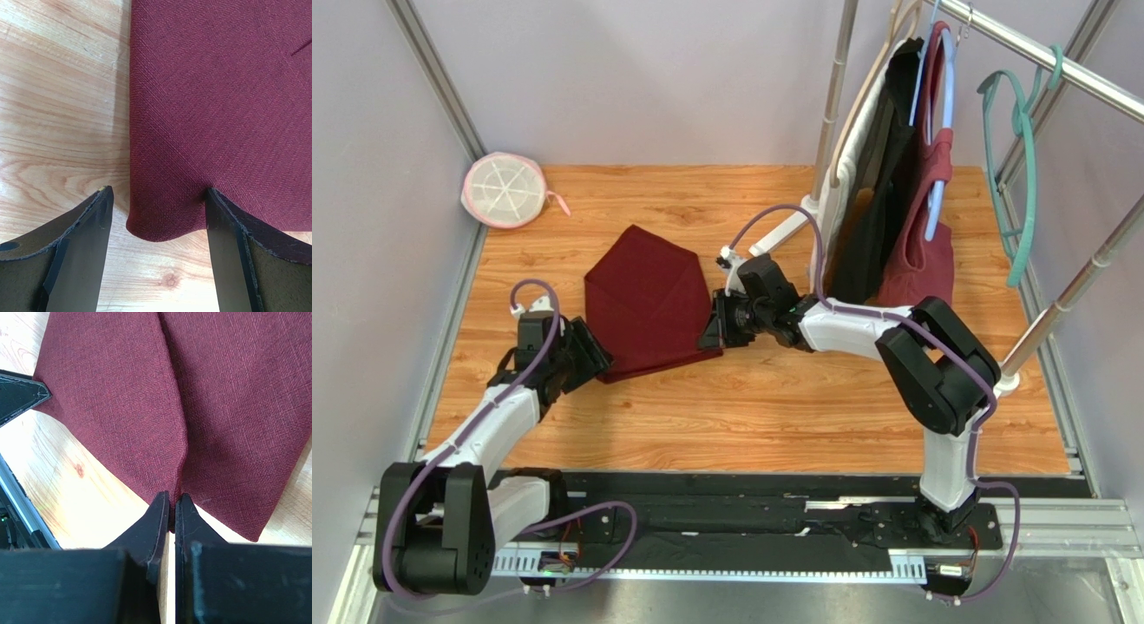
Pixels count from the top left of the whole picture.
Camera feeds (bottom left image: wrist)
Determine the left-right offset of the napkin near 223,390 from the fingertips.
A) left by 30 millimetres
B) right by 30 millimetres
B)
What's the approach-axis offset to the napkin near 223,390 from the fingertips?
A) 98 millimetres
B) 54 millimetres
B)
